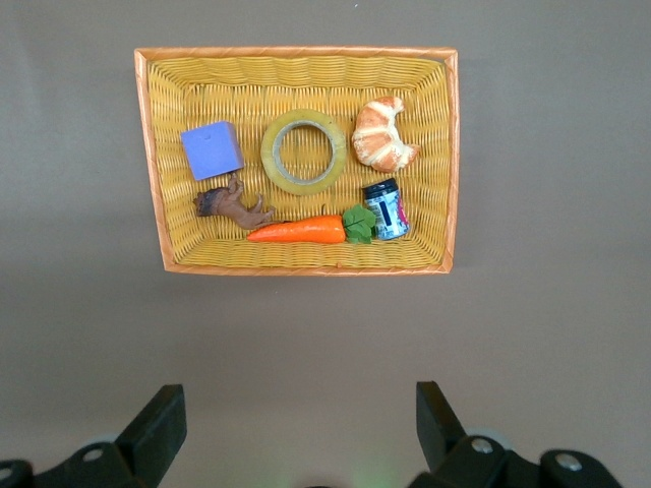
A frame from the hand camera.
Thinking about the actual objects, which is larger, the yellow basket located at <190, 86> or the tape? the yellow basket
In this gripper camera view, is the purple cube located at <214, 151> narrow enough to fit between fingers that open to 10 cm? yes
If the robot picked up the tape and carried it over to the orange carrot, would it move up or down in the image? down
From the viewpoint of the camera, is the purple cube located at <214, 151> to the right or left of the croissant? left
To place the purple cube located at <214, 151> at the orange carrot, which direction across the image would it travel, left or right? right
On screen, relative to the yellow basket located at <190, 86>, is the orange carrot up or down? down
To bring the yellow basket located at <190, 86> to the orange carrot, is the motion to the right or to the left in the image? right
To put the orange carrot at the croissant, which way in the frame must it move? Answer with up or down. up
